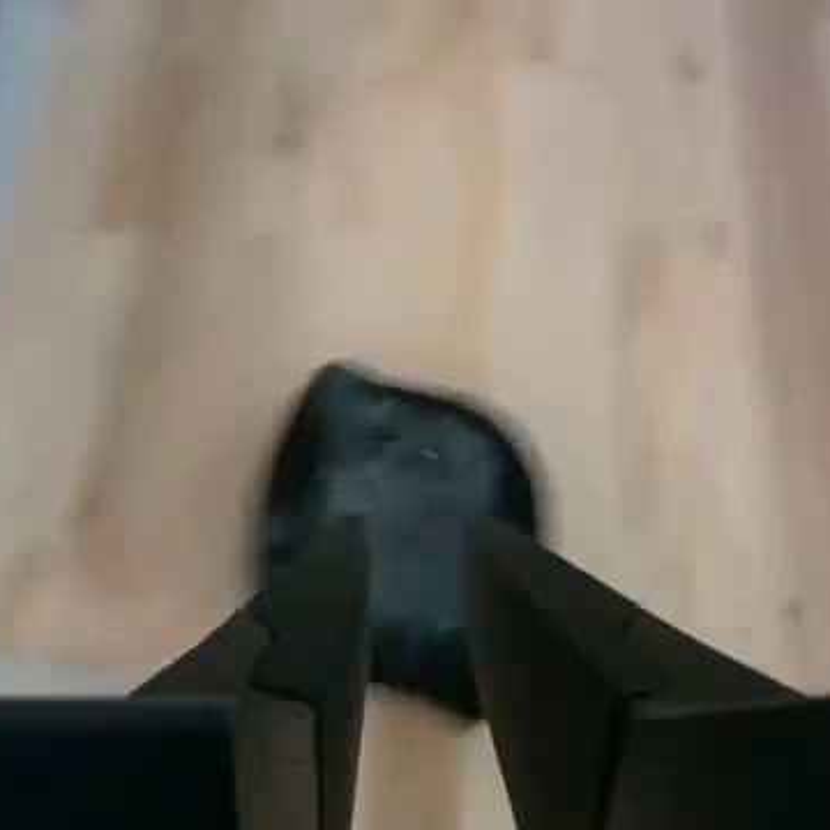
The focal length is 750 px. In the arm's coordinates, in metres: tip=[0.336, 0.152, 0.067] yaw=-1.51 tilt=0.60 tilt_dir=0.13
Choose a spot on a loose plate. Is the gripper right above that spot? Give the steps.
Loose plate: pixel (402, 471)
Spot straight below the gripper: (407, 582)
Offset right in the picture ~ -0.001 m
Offset up in the picture ~ 0.033 m
Picture right, in the arm's axes = (cos(yaw), sin(yaw)) = (cos(-1.51), sin(-1.51)) = (0.061, -0.998)
Picture up, in the arm's axes = (-sin(yaw), cos(yaw)) = (0.998, 0.061)
Move = offset right * picture right + offset up * picture up = -0.001 * (0.061, -0.998) + 0.033 * (0.998, 0.061) = (0.033, 0.003) m
Goal = tip + move = (0.336, 0.152) + (0.033, 0.003) = (0.369, 0.155) m
Length of the move = sqrt(0.033**2 + 0.003**2) = 0.033 m
Lined up (within 0.02 m)? 0.033 >= 0.02, so no
